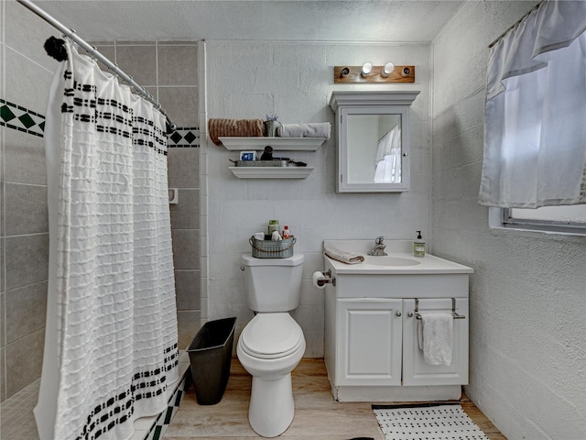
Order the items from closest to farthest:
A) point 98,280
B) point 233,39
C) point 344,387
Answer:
point 98,280 → point 344,387 → point 233,39

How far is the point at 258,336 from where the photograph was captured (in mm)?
1432

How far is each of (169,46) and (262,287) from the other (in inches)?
74.7

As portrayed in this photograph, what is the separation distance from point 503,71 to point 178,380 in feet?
7.61

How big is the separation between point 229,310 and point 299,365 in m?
0.66

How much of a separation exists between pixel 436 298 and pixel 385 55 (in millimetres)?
1786

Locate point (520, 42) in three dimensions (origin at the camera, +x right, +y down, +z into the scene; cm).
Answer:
(98, -76, 113)

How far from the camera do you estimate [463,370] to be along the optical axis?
153 centimetres

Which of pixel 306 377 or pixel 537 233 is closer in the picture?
pixel 537 233

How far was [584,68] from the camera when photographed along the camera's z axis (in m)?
0.92

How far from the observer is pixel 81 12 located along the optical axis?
170cm

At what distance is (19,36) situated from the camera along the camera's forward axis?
1413 millimetres

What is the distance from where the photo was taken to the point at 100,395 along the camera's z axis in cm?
107

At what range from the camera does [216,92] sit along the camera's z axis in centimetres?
199

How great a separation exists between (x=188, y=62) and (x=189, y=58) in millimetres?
37

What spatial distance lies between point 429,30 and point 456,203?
4.14 ft

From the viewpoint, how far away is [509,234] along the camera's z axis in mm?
1303

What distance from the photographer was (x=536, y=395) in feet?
3.81

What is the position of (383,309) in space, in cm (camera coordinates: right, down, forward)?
(52, 52, 152)

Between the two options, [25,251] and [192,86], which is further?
[192,86]

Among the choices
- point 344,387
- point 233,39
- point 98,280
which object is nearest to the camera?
point 98,280

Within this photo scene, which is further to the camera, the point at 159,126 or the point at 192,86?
the point at 192,86

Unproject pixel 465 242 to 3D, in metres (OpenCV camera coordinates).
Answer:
(1.08, 0.14, 1.65)
